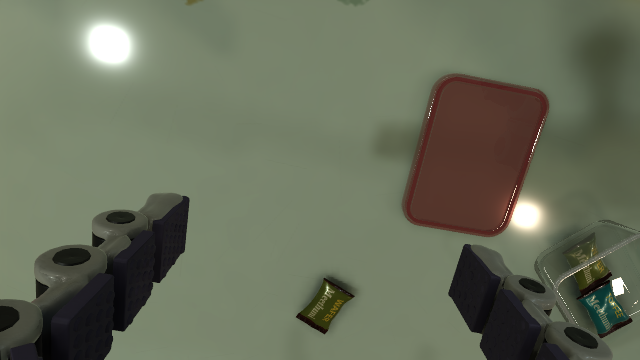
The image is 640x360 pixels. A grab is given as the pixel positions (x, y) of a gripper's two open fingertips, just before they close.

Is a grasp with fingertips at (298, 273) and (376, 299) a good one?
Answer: Yes

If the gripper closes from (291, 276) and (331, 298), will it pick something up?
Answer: No

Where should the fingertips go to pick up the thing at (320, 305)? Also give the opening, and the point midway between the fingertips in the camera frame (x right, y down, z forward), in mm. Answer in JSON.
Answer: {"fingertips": [[299, 293], [347, 316]], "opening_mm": 50, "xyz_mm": [3, 114, 372]}

